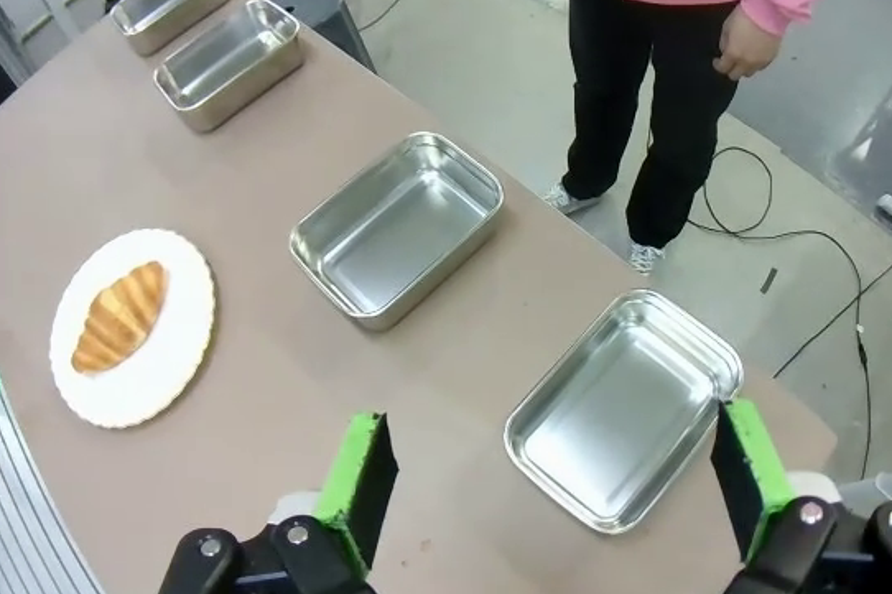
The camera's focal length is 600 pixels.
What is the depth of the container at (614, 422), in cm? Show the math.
True size ≈ 12.7 cm
Opposite edges: (564, 357), (687, 461)
Size in pixels = √((687 − 564)² + (461 − 357)²) = 161 px
Depth = focal length × true size ÷ size in pixels = 600 × 12.7 ÷ 161 = 47.3 cm
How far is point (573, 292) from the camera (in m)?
0.555
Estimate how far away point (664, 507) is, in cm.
45.7
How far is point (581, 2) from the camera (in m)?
0.992
